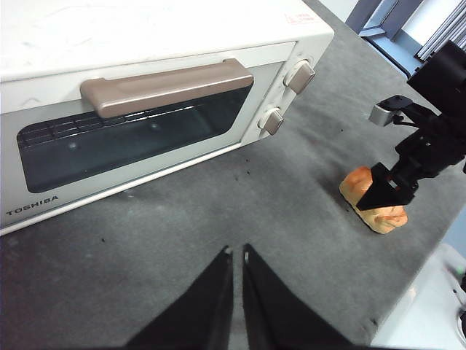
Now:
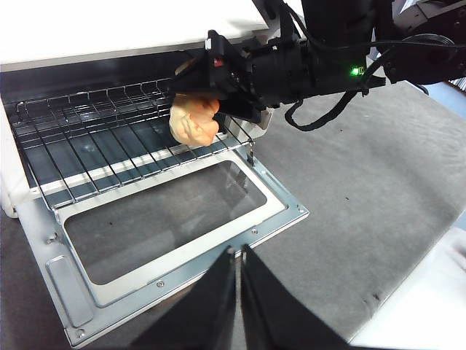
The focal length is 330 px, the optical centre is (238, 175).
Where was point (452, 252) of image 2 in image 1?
[442, 270]
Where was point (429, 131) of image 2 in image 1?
hidden
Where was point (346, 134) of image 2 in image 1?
[347, 135]
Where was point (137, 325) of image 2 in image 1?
out of view
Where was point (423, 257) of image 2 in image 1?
[416, 276]
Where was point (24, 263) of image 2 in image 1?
[4, 293]
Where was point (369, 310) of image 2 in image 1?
[368, 337]
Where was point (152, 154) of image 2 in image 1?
[150, 159]
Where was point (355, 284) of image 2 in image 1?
[355, 308]
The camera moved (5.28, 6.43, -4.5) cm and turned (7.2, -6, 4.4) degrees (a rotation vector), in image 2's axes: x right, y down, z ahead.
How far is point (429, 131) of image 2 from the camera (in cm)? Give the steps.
Same point in image 1: hidden, so can't triangulate
Depth: about 73.7 cm
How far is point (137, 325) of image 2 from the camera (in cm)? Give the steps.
Same point in image 1: out of view, so can't triangulate
Depth: about 32.3 cm
